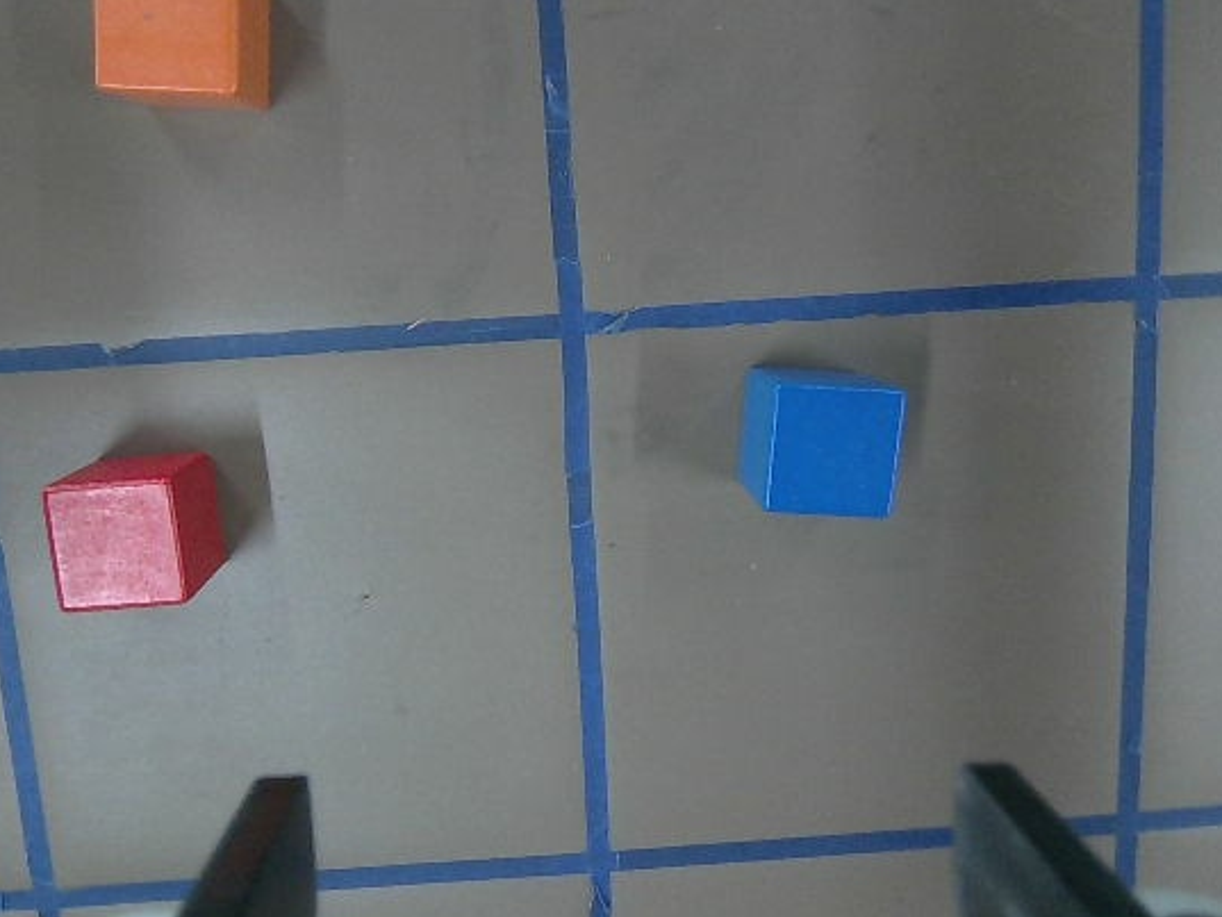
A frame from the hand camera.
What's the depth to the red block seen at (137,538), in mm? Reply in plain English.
The depth of the red block seen at (137,538) is 387 mm.
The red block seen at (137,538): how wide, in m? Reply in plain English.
To grasp the red block seen at (137,538), the gripper must open about 0.062 m.
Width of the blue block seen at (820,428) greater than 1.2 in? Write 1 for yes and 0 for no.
1
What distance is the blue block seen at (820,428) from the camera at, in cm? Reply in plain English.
Measured from the camera, the blue block seen at (820,428) is 38.6 cm away.
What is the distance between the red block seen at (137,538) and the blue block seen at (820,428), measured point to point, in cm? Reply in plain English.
A straight line from the red block seen at (137,538) to the blue block seen at (820,428) would be 25.4 cm long.
